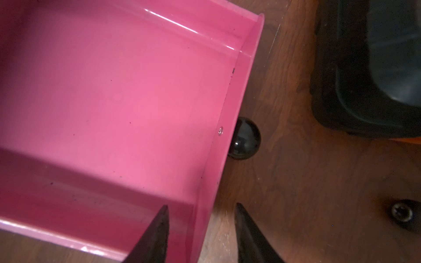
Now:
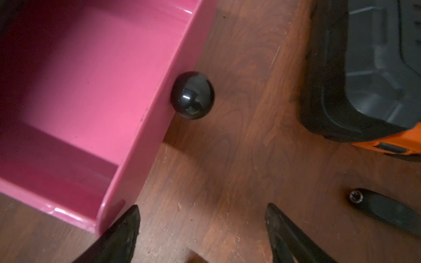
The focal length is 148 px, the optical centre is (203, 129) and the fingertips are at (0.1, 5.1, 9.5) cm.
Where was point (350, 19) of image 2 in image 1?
out of view
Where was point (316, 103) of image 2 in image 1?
[329, 92]
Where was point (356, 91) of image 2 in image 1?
[389, 71]
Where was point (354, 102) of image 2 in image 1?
[386, 87]
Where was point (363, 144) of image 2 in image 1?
[408, 139]
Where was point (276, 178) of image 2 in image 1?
[286, 189]
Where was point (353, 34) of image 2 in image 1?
out of view
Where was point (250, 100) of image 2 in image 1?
[246, 97]
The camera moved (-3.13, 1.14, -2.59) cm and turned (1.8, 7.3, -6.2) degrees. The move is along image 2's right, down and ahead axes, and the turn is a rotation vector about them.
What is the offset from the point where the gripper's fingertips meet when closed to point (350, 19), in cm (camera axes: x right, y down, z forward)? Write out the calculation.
In image 1: out of view, so can't triangulate
Depth ≈ 13.0 cm
Right of the camera ≈ 13.0 cm
Down from the camera ≈ -9.0 cm
Offset = (right, down, depth) − fingertips = (13.0, -9.0, 13.0) − (0.1, 5.1, 9.5) = (12.9, -14.1, 3.5) cm
Between the fingers? no
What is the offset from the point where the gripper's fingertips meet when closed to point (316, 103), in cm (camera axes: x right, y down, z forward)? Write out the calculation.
In image 1: (329, 92)
Lens distortion: small
With the camera's turn undone = (329, 92) rotated by (-1.8, -7.3, 6.2) degrees = (302, 112)
Disparity in x = 302 − 316 = -14 px
Pixels from centre = 302 − 203 = 99 px
Depth = (focal length × move right − pixels from centre × move ahead) / disparity = (148 × (-3.13) − 99 × (-2.59)) / (-14) = (-463.24 − (-256.41)) / (-14) = -206.83 / (-14) = 14.8 cm
Right of the camera ≈ 11.5 cm
Down from the camera ≈ -2.4 cm
Offset = (right, down, depth) − fingertips = (11.5, -2.4, 14.8) − (0.1, 5.1, 9.5) = (11.4, -7.5, 5.3) cm
Between the fingers? no
